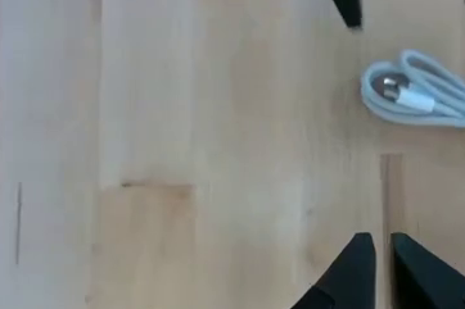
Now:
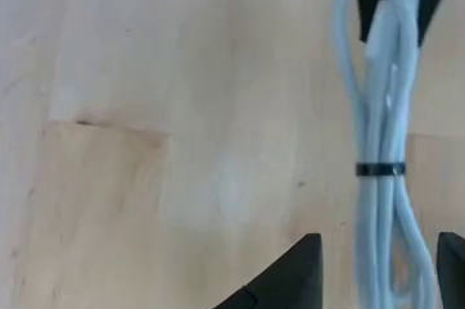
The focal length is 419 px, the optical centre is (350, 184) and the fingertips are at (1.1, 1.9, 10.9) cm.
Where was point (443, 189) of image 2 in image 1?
[434, 200]
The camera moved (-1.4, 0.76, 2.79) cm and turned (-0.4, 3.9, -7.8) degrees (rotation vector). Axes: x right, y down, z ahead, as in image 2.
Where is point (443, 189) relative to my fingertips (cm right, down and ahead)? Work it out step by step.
In image 1: (434, 200)
Lens distortion: small
Without the rotation = (434, 200) rotated by (0.4, -3.9, 7.8) degrees = (402, 206)
Parallax in x = 402 - 443 = -41 px
Pixels from centre = 402 - 350 = 52 px
Depth = (focal length · move right - pixels from centre · move ahead) / parallax = (419 · (-1.4) - 52 · 2.79) / (-41) = (-586.6 - 145.08) / (-41) = -731.68 / (-41) = 17.8 cm
Right of the camera = (x - centre x) · depth / focal length = (443 - 350) · 17.8 / 419 = 4.0 cm
Down from the camera = (y - centre y) · depth / focal length = (189 - 184) · 17.8 / 419 = 0.2 cm
From the fingertips = (right, down, depth) - fingertips = (4.0, 0.2, 17.8) - (1.1, 1.9, 10.9) = (2.9, -1.7, 6.9) cm
Between the fingers? no
